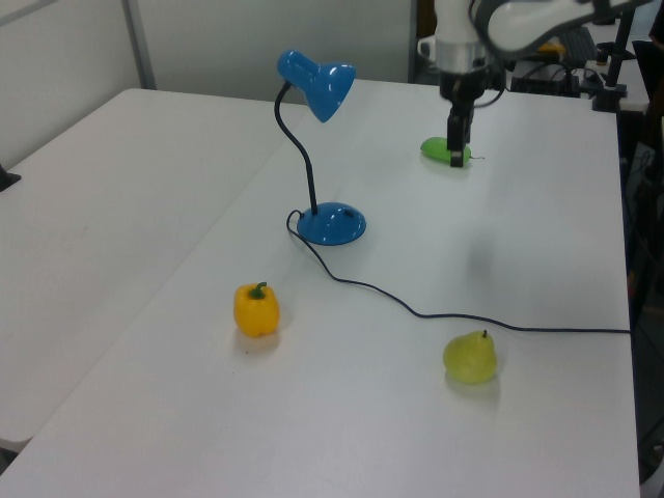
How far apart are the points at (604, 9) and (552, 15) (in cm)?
6.4
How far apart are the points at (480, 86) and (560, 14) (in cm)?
21.3
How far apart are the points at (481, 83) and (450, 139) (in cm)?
10.2
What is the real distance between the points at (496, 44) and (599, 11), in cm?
13.3
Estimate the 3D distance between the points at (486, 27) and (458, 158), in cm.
26.4
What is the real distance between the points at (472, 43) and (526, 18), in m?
0.14
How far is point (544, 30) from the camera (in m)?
0.85
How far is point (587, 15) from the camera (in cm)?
82.8
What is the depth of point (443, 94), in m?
1.05
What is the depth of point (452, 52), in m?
0.98
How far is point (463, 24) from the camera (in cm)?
95.6
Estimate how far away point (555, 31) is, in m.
0.85
